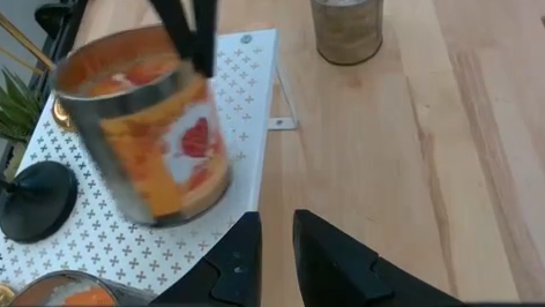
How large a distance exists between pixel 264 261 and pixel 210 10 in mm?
258

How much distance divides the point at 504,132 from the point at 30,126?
487 millimetres

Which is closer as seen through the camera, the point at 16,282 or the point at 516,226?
the point at 16,282

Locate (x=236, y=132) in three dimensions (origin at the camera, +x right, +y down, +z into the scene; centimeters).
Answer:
(-2.7, -1.5, 27.2)

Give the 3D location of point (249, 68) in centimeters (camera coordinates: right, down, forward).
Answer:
(-1.9, -6.7, 29.7)

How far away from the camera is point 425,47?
1.432ft

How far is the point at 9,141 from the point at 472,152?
0.49 m

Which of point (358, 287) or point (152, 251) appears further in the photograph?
point (152, 251)

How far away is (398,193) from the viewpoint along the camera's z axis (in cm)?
36.6

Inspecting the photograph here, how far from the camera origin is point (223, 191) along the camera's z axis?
0.24 metres

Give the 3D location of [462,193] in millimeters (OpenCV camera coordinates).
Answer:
(171, 36, 354)

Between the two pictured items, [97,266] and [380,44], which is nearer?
[97,266]

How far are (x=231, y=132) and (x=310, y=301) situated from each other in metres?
0.19

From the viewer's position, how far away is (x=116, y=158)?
18.5cm

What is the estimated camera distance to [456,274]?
0.32 meters

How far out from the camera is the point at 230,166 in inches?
10.18

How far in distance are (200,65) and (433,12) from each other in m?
0.38

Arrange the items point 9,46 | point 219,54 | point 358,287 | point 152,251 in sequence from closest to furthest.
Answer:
point 358,287 < point 152,251 < point 219,54 < point 9,46

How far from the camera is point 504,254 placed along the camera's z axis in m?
0.32

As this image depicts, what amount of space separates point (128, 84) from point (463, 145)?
1.036ft

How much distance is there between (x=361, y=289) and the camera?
6.3 centimetres

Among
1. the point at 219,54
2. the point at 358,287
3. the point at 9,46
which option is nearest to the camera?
the point at 358,287

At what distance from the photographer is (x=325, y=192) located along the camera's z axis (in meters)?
0.38
